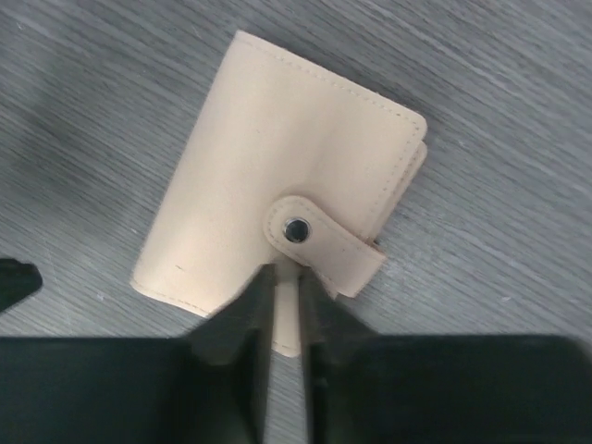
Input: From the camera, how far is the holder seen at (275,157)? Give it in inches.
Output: ~5.5 in.
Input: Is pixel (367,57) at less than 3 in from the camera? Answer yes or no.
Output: No.
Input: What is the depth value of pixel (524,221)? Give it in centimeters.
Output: ~15.3 cm.
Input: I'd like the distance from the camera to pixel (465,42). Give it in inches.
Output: ~5.5 in.
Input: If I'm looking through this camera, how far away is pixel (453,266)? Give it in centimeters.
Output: ~15.9 cm.
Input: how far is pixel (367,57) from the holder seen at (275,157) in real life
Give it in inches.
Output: ~2.0 in.
